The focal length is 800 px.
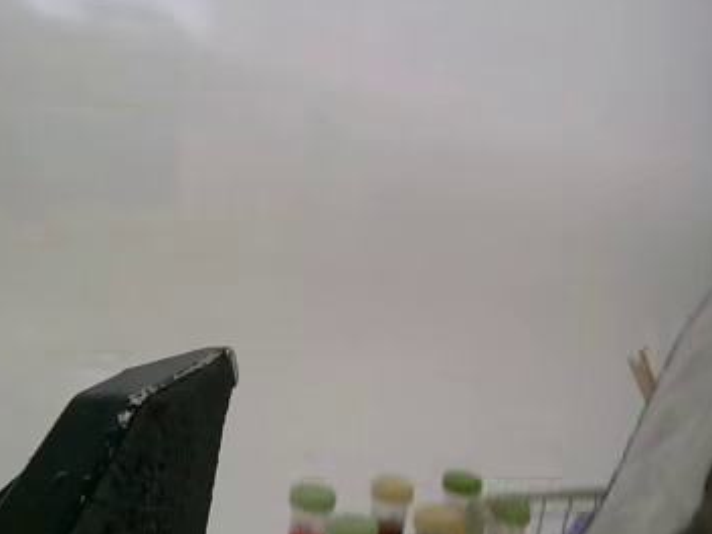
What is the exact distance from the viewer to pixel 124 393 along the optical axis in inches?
3.17

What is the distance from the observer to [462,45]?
843mm

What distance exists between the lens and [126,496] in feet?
0.237

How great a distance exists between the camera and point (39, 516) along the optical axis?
0.066 meters

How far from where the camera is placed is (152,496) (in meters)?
0.078

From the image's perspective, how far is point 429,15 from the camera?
0.830 metres

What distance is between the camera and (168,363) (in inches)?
3.80

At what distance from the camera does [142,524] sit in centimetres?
7.5
